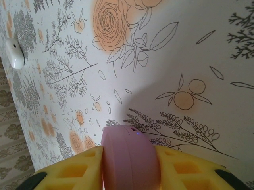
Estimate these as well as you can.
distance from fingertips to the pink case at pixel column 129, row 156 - 19 millimetres
